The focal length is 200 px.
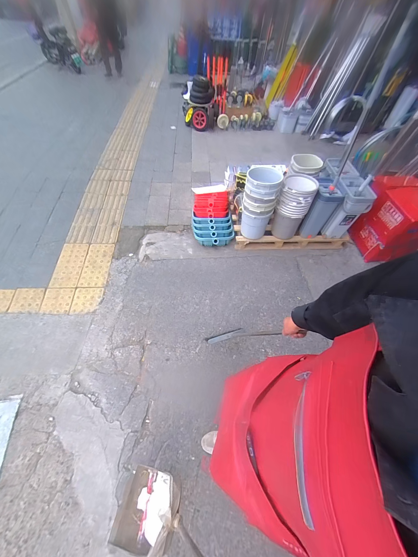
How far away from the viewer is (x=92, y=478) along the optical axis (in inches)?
38.57

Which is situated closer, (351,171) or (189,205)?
(351,171)

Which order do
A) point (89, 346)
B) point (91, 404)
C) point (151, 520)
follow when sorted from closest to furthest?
point (151, 520)
point (91, 404)
point (89, 346)

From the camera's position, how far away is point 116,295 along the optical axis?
1.554m

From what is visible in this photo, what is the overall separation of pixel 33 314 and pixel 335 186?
233.5 cm

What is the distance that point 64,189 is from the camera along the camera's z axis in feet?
6.792

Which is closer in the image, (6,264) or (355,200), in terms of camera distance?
(355,200)

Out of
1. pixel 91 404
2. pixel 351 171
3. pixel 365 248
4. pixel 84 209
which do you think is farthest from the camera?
pixel 84 209

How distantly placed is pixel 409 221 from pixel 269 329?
1174 mm

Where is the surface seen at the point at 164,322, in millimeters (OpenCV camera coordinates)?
(-310, 312, 1428)

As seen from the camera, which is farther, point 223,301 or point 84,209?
point 84,209

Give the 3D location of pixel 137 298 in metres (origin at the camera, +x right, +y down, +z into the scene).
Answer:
(-0.534, 0.151, 1.527)

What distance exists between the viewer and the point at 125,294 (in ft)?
5.101

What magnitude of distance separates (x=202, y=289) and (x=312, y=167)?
4.071 ft

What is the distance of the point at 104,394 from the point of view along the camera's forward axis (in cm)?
118.8

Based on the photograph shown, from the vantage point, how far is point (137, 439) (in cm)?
107.3

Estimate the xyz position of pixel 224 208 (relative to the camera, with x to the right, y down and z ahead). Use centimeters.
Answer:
(13.7, -64.0, 185.2)

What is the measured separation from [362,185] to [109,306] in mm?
2033

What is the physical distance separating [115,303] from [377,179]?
7.241ft

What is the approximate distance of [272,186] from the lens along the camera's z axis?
1355mm

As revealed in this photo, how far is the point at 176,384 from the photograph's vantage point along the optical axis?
48.22 inches

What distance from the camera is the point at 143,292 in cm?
155.1

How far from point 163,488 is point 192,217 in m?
1.737
